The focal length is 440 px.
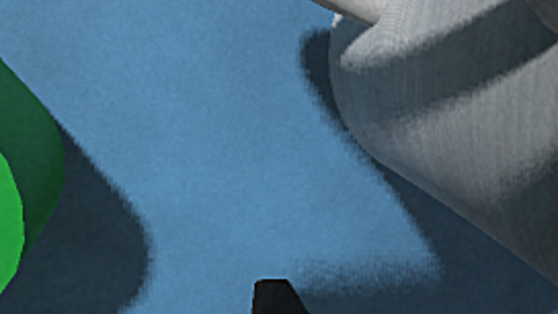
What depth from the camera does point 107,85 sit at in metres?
0.102

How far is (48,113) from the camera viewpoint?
0.325 feet

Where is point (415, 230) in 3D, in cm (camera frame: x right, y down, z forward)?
(4.4, 2.3, 13.6)

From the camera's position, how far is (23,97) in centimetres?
9.0

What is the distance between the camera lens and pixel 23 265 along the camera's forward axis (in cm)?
10.8

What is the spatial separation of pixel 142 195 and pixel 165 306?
0.117ft

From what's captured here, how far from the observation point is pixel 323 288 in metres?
0.133

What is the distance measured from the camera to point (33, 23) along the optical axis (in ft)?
0.306

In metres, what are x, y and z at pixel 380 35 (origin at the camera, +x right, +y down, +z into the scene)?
(0.021, -0.024, 0.086)

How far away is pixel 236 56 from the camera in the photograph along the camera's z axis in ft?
0.356

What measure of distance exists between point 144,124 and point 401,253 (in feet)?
0.289

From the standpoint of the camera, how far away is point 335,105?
118 mm

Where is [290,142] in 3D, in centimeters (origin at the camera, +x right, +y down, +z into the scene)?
(0.3, -0.4, 11.8)

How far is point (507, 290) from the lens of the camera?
0.156 meters
